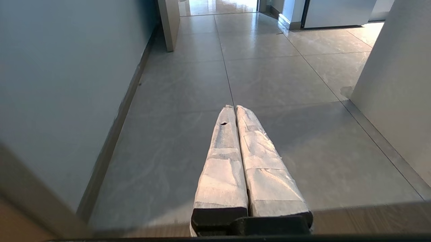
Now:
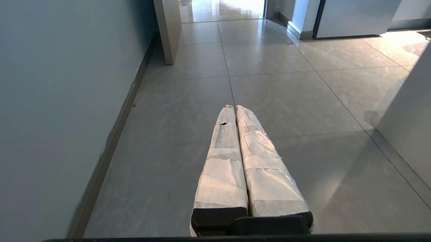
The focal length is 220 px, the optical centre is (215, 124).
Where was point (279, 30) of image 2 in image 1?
[271, 22]
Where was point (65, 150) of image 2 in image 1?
[90, 106]
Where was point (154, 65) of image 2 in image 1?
[156, 52]
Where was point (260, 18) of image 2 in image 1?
[253, 11]
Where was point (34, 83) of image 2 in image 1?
[70, 48]
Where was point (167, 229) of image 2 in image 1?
[173, 172]
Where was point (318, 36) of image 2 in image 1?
[305, 26]
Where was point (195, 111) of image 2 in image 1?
[194, 88]
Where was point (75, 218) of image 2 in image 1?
[98, 163]
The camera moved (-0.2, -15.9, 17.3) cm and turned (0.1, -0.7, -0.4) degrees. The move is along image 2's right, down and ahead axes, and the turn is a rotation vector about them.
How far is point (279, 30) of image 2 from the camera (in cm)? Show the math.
In image 1: (271, 22)
Lens distortion: small
With the camera's turn undone = (271, 22) rotated by (-0.1, 0.7, 0.4) degrees = (275, 23)
Shift in y = 23 − 30 = -7 px, too small to triangulate
Estimated depth ≈ 217.6 cm
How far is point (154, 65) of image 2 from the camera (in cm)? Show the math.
In image 1: (156, 52)
Lens distortion: small
With the camera's turn undone = (156, 52) rotated by (-0.1, 0.7, 0.4) degrees = (159, 52)
Shift in y = 52 − 65 = -13 px
Pixels from centre = 52 − 124 = -72 px
Depth = (focal length × move down − pixels from centre × move ahead) / shift = (220 × (-15.9) − (-72) × 17.3) / (-13) = (-3498 − (-1245.6)) / (-13) = -2252.4 / (-13) = 173.3 cm
